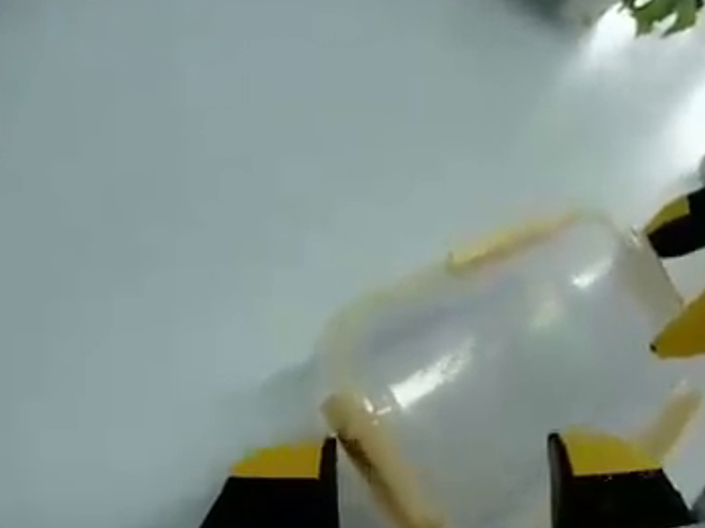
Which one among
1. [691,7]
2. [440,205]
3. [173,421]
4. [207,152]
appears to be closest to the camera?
[173,421]

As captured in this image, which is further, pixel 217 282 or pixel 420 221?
pixel 420 221

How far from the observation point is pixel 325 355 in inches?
7.80

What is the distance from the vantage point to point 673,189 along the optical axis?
370mm

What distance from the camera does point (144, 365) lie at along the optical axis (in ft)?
0.57

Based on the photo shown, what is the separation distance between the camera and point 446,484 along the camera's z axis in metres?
0.17

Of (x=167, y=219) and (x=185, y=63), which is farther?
(x=185, y=63)

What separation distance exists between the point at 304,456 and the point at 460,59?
366mm

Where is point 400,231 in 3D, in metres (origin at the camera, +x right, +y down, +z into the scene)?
(0.027, -0.018, 0.243)

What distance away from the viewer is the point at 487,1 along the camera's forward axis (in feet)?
1.51

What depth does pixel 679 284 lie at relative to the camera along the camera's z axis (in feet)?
0.97

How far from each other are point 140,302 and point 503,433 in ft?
0.59

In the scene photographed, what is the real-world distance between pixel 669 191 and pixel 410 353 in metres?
0.37

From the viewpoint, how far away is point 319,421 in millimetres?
182

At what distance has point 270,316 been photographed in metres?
0.20

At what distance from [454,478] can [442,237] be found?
13.6 cm

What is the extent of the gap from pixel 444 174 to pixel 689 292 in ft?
0.82

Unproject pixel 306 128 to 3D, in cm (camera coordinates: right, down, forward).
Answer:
(-3.1, -8.5, 26.3)

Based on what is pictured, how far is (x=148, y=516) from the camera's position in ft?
0.47

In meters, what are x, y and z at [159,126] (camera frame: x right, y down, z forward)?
(-0.121, -0.079, 0.234)

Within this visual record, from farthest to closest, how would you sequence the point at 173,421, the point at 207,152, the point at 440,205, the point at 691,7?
1. the point at 691,7
2. the point at 440,205
3. the point at 207,152
4. the point at 173,421

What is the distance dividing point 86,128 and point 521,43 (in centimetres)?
44.3

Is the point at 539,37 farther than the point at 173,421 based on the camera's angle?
Yes
